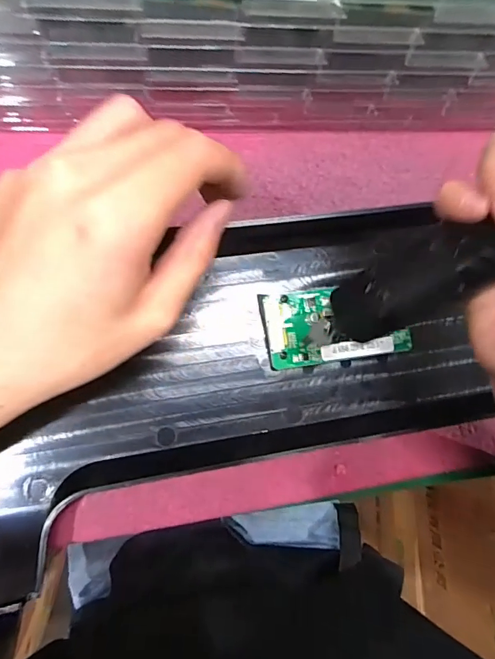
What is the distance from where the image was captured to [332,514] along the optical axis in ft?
1.513

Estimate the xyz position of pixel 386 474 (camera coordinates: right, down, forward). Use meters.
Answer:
(0.092, 0.096, 0.286)

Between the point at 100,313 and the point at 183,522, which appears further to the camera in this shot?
the point at 183,522

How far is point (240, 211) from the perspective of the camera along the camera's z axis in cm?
28.9

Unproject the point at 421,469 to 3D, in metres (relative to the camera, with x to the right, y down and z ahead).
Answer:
(0.117, 0.094, 0.290)

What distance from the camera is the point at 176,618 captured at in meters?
0.343

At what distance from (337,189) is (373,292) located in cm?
13.3

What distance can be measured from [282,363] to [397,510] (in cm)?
74.0

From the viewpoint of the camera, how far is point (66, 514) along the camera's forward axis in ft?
0.829

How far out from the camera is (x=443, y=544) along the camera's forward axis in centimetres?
71.9

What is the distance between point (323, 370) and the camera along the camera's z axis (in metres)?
0.283

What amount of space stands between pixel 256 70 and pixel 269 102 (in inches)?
1.11

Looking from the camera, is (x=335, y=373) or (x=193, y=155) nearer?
(x=193, y=155)

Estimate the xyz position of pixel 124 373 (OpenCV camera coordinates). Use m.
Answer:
(-0.077, 0.027, 0.269)

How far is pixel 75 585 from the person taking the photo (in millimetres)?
469

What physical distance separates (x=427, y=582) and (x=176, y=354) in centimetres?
76.4

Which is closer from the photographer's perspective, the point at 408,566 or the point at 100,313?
the point at 100,313

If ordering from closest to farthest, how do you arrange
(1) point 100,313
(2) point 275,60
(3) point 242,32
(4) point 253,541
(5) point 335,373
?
(1) point 100,313 < (3) point 242,32 < (2) point 275,60 < (5) point 335,373 < (4) point 253,541

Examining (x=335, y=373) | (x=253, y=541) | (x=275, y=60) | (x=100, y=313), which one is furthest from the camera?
(x=253, y=541)

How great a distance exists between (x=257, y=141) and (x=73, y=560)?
46.1cm

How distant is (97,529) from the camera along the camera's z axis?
252mm

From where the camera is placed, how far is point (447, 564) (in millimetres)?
710

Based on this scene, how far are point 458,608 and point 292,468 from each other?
0.618 meters
